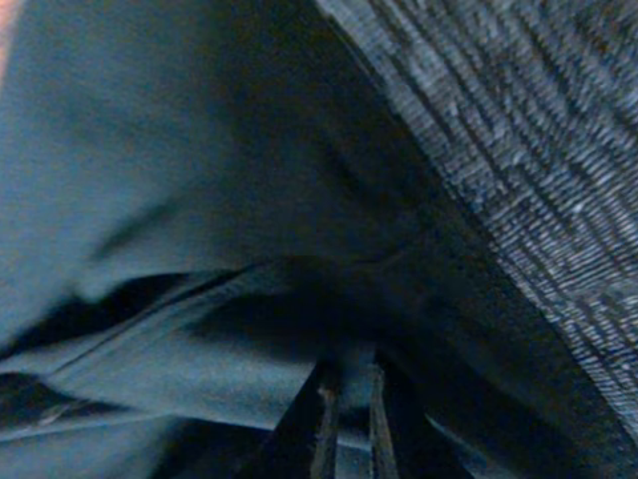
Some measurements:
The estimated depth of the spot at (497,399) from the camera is 10.2 cm.
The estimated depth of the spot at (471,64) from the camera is 9.0 cm.
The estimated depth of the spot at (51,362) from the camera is 15.9 cm.
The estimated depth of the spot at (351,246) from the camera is 10.9 cm.
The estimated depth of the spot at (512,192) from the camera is 9.5 cm.
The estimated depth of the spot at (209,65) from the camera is 11.4 cm.
